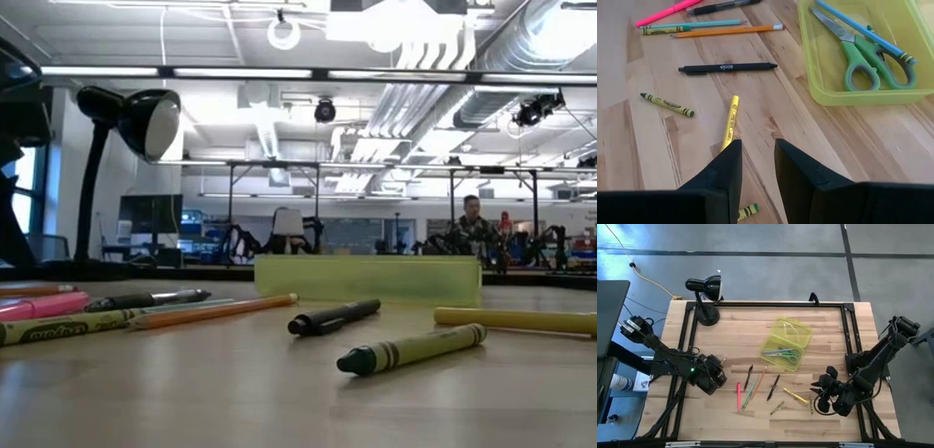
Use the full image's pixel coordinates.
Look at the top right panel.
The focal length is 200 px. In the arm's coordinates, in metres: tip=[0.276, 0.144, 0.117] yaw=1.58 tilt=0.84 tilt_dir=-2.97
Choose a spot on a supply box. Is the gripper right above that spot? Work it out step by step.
Supply box: pixel (865, 56)
Where the gripper would land: (768, 181)
Offset right in the image: about 0.138 m
Offset up in the image: about 0.156 m
Image right, in the arm's axes = (cos(yaw), sin(yaw)) = (cos(1.58), sin(1.58)) = (-0.009, 1.000)
Image up, in the arm's axes = (-sin(yaw), cos(yaw)) = (-1.000, -0.009)
Move = offset right * image right + offset up * image up = 0.138 * (-0.009, 1.000) + 0.156 * (-1.000, -0.009) = (-0.157, 0.137) m
Goal = tip + move = (0.276, 0.144) + (-0.157, 0.137) = (0.119, 0.281) m
Distance to move = sqrt((-0.157)^2 + 0.137^2) = 0.208 m
Lined up (within 0.02 m)? 0.208 >= 0.02, so no
